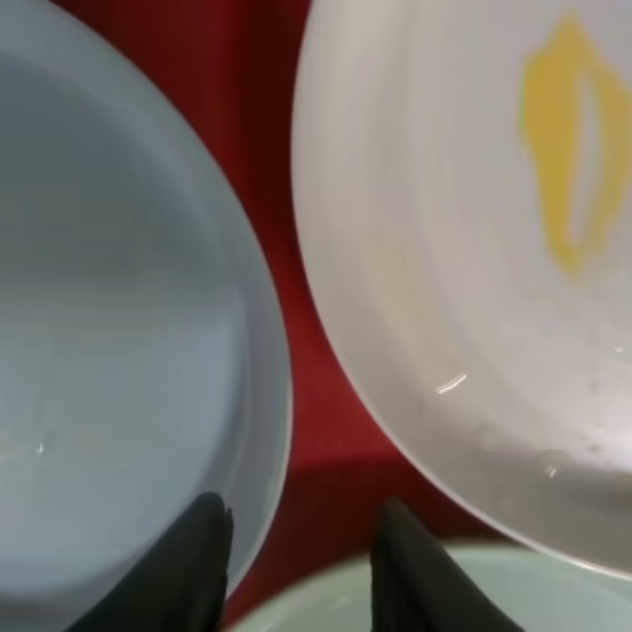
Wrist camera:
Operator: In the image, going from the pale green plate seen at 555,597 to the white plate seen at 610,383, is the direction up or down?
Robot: Up
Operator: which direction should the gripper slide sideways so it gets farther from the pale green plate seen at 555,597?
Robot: Left
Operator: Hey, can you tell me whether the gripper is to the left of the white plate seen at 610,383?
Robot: Yep
